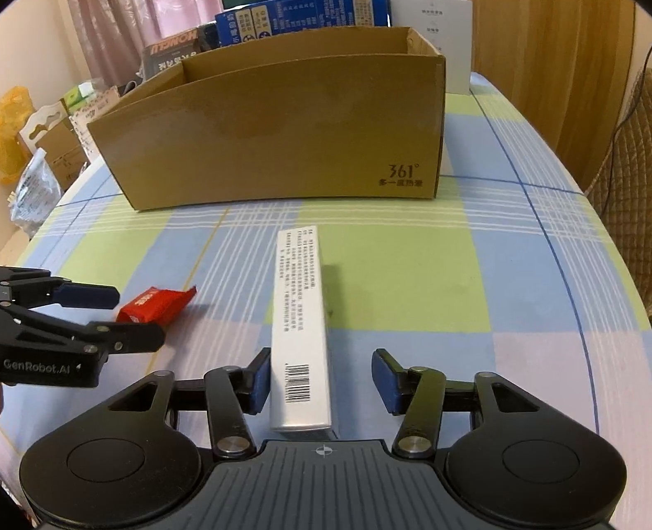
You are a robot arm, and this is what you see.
Give me the direct distance from the red packet seen at 155,303 to the open brown cardboard box seen at 274,139. No need to be exact. Write numbers in words.

Fifteen centimetres

Camera distance of the open brown cardboard box seen at 274,139? No need to be exact. Write numbers in words.

Twenty-two centimetres

Give the depth of the long white printed box seen at 299,325 relative to the camera. No need to be exact. Write numbers in words.

Thirteen centimetres

How much further from the camera does the red packet seen at 155,303 appear to be than point 517,432? No need to be exact. Write numbers in words.

Twelve centimetres

how far point 212,36 from the long white printed box seen at 299,325
No need to be exact. Write numbers in words.

Fifty-three centimetres

